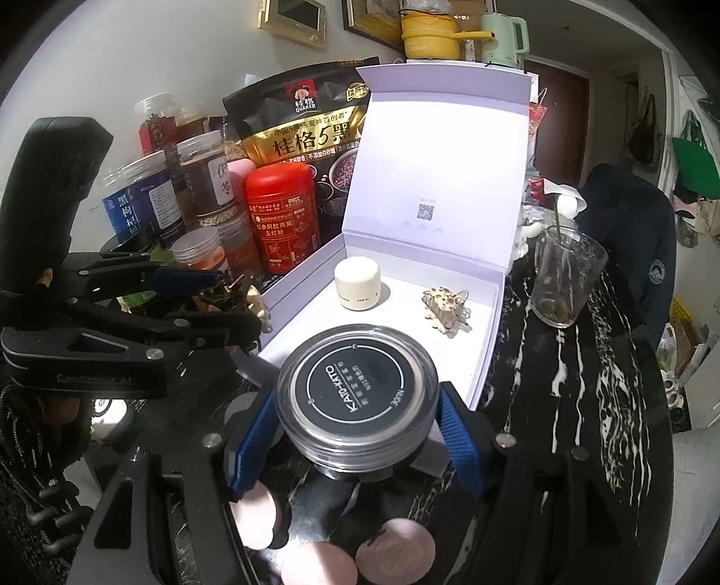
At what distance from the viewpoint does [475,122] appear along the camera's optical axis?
26.1 cm

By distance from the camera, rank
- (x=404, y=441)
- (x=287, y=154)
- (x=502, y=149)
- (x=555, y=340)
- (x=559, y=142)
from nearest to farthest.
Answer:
(x=404, y=441), (x=502, y=149), (x=555, y=340), (x=287, y=154), (x=559, y=142)

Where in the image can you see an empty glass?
[565, 281]

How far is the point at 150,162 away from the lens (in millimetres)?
210

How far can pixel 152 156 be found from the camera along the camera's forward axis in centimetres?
20.9

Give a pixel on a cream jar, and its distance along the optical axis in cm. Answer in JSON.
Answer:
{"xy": [357, 282], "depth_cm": 30.3}

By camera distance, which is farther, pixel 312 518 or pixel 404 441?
pixel 312 518

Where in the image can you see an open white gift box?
[491, 333]

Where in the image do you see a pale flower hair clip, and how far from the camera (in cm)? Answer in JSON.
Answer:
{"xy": [447, 312], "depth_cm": 27.5}

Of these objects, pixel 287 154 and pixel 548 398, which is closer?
pixel 548 398

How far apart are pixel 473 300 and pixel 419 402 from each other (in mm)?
271

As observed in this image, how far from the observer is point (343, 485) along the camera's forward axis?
0.605 feet

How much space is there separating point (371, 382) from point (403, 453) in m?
0.03

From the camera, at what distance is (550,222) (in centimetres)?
48.3

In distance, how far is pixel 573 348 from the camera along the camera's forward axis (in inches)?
10.32

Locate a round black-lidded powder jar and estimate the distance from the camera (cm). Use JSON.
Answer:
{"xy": [358, 396], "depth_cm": 10.0}

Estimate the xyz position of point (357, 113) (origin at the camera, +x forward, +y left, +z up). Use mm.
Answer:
(331, 0, 292)

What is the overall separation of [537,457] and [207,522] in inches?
3.66

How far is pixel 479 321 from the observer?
0.30 m

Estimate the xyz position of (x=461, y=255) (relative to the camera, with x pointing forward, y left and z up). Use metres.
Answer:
(0.307, -0.123, 0.066)

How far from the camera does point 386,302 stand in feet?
1.11

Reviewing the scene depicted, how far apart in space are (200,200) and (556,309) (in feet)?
1.52
